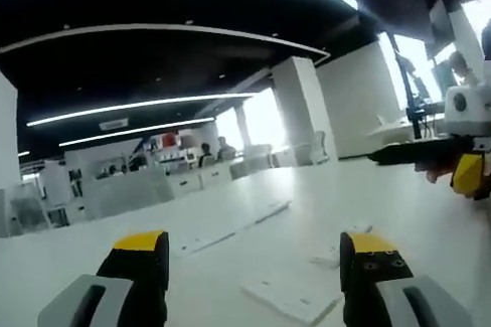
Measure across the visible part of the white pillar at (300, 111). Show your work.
True span: about 98.3 cm
Opposite edges: (283, 116), (325, 105)
Apparent span = sqrt((325 - 283)^2 + (116 - 105)^2) = 43 px
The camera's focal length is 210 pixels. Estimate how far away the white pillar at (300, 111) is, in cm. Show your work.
Distance from the camera = focal length * true span / apparent span = 210 * 98.3 / 43 = 480.1 cm
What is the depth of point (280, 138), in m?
5.47
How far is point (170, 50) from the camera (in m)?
3.04
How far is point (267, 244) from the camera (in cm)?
33.9
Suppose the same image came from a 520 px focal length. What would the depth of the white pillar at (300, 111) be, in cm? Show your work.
Distance from the camera = focal length * true span / apparent span = 520 * 98.3 / 43 = 1188.7 cm
